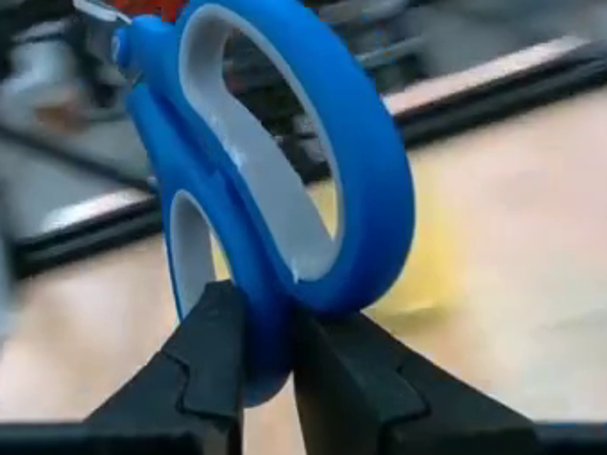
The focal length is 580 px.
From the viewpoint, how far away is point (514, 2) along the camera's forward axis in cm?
247.2

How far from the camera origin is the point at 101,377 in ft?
1.554

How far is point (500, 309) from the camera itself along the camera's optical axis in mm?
429

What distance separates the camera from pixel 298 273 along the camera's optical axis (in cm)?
9.4

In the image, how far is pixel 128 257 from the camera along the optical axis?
64.9cm

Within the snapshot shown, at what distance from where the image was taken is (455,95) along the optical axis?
2.387 feet

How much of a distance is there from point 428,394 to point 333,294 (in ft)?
0.077

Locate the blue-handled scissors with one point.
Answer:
(258, 129)

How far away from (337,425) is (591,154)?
556 millimetres

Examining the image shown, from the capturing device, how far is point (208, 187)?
10.9cm

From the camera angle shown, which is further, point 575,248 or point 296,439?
point 575,248

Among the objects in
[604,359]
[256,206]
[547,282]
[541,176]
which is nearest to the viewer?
[256,206]

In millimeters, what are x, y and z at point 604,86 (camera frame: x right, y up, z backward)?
(316, 152, -673)

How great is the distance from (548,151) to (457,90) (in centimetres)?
18.9

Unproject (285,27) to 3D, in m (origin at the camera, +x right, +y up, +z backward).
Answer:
(-0.003, 0.028, -0.082)

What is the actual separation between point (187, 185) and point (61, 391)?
42.8 centimetres

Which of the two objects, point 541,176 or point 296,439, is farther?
point 541,176

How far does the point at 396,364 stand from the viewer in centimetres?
7.4
